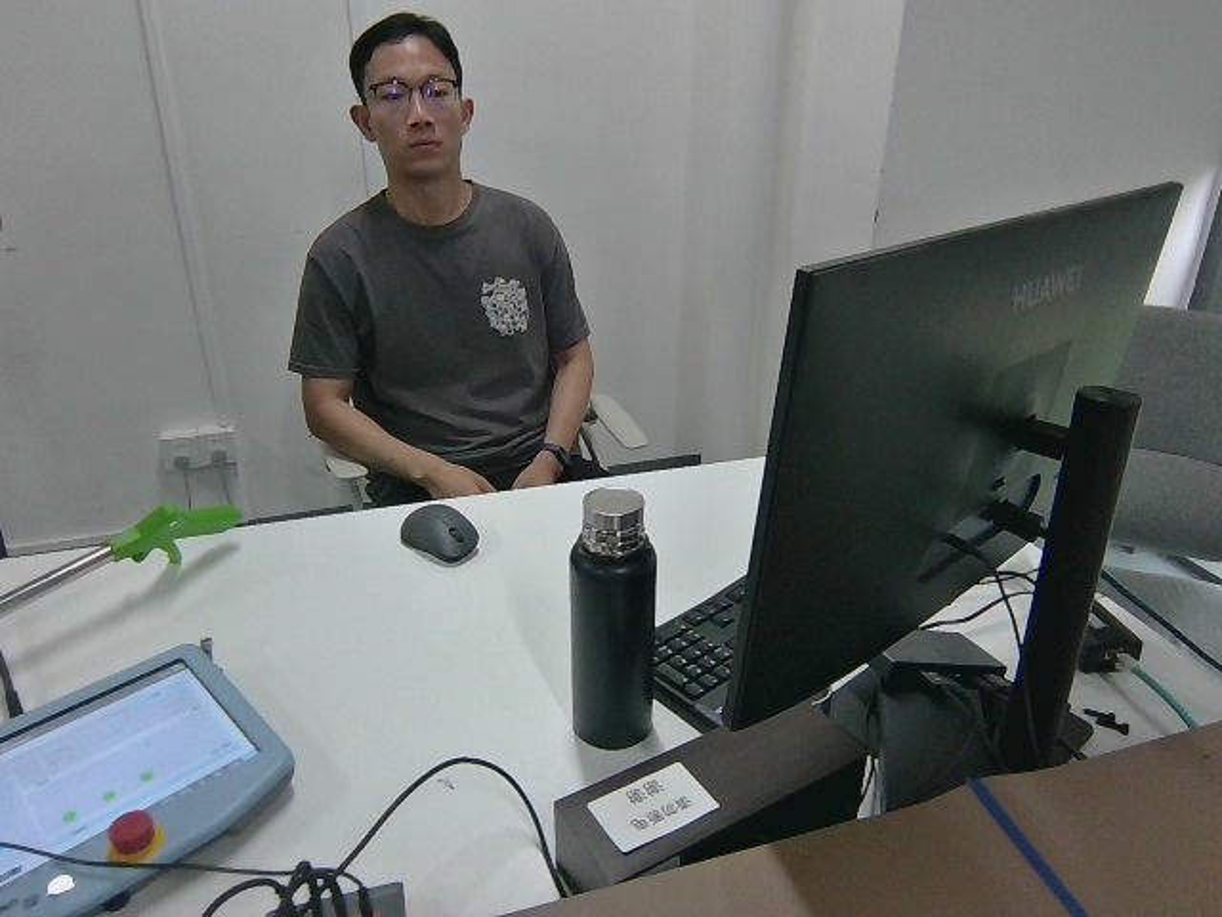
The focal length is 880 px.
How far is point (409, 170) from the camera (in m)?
1.345
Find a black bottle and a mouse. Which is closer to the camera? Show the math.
Black bottle: at (613, 564), depth: about 67.9 cm
Mouse: at (434, 530), depth: about 103.2 cm
Compare the depths: 67.9 < 103.2
Closer: black bottle
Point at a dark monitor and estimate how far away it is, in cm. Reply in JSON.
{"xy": [940, 344], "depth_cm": 53.7}
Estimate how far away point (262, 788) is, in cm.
67.6
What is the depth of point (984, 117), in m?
1.767
